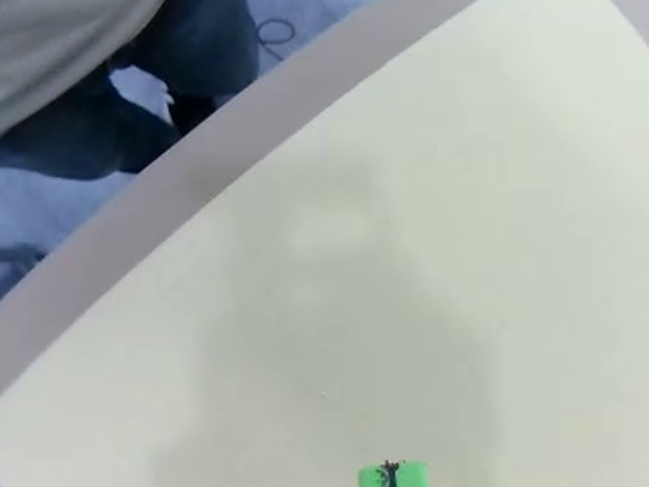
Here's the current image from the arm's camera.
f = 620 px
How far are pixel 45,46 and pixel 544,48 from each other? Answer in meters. 0.327 m
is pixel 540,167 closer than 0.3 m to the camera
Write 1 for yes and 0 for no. 1
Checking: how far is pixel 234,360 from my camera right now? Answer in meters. 0.220 m
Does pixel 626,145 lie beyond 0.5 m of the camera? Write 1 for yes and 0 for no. 0
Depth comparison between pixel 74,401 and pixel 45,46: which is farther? pixel 45,46
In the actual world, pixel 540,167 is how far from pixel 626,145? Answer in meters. 0.044 m
